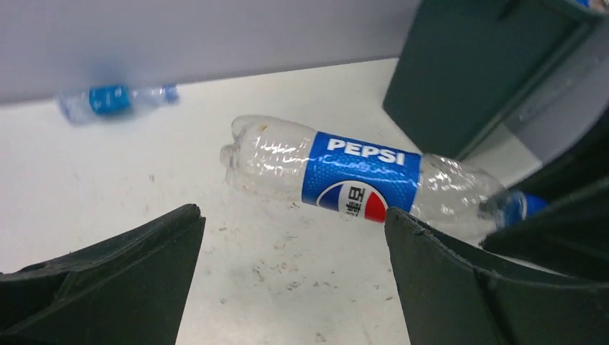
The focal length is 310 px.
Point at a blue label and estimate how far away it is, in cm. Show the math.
Location: (362, 174)
Opposite edges: (306, 166), (415, 192)
Apparent size = √((415 - 306)² + (192 - 166)²) = 112 px
Real size ≈ 7.4 cm
Depth = focal length · real size / apparent size = 310 · 7.4 / 112 = 20.5 cm
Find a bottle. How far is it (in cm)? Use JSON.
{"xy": [115, 100], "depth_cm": 55.1}
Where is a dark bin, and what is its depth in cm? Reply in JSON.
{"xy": [485, 47], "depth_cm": 45.4}
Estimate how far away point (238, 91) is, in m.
0.674
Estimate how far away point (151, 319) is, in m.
0.099
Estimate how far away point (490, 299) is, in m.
0.065
